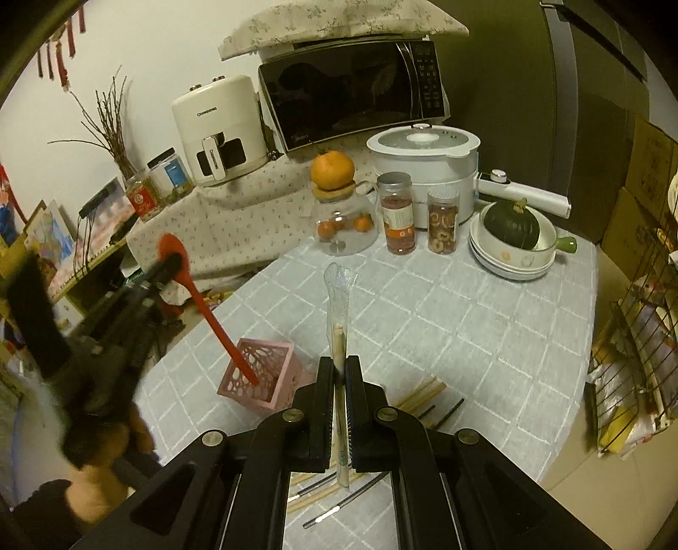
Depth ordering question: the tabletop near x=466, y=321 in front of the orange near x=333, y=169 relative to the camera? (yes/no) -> Yes
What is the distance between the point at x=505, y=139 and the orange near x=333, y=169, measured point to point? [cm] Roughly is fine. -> Around 57 centimetres, point to point.
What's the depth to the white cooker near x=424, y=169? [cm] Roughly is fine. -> That's 40 centimetres.
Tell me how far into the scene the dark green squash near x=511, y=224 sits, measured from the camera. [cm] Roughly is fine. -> About 33 centimetres.
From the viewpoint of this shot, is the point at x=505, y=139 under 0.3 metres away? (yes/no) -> No
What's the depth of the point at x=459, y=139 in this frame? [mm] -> It's about 413 millimetres away.
